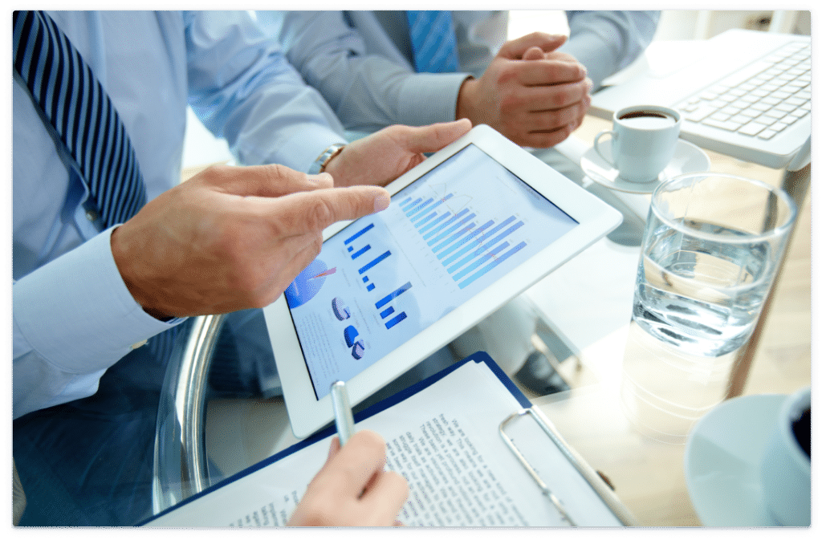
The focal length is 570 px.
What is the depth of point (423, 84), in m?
0.652
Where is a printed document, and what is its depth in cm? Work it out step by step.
Pixel: (431, 467)
Edge pixels: (148, 523), (566, 457)
Size in pixels = √((566 - 148)² + (523 - 457)²) = 423 px
True size ≈ 22.0 cm
Depth = focal length · true size / size in pixels = 570 · 22.0 / 423 = 29.6 cm
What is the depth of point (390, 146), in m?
0.504
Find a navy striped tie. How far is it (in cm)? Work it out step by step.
Pixel: (80, 123)
Edge pixels: (22, 10), (169, 350)
Size in pixels = √((169 - 22)² + (350 - 10)²) = 370 px
True size ≈ 29.8 cm
Depth = focal length · true size / size in pixels = 570 · 29.8 / 370 = 45.9 cm
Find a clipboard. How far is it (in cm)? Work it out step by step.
Pixel: (503, 439)
Edge pixels: (141, 525), (581, 460)
Size in pixels = √((581 - 141)² + (525 - 460)²) = 445 px
True size ≈ 23.2 cm
Depth = focal length · true size / size in pixels = 570 · 23.2 / 445 = 29.7 cm
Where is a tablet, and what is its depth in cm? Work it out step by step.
Pixel: (425, 269)
Edge pixels: (280, 372), (561, 175)
Size in pixels = √((561 - 280)² + (372 - 175)²) = 343 px
True size ≈ 22.5 cm
Depth = focal length · true size / size in pixels = 570 · 22.5 / 343 = 37.4 cm
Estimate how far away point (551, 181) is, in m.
0.382
